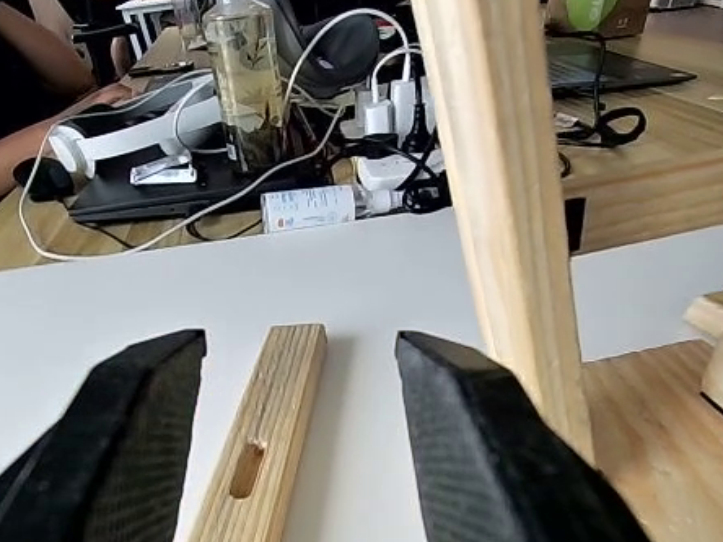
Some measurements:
[request] The loose leg located at 246,495 is how far from the camera? (in cm)
[reply] 21.1 centimetres
[request] Where along the depth axis is the point at 442,347, counting from the camera? (in cm)
[reply] 9.1 centimetres
[request] How far back from the lens is the point at 632,428? (in cm)
[reply] 23.0 centimetres
[request] Give me the depth of the point at 139,207. (in cm)
[reply] 54.4 centimetres
[request] is the point at 352,420 further away than 60 centimetres from cam
Return a boolean.
[reply] false
[request] Estimate the camera's range to the point at 722,534. (in cm)
[reply] 18.6 centimetres
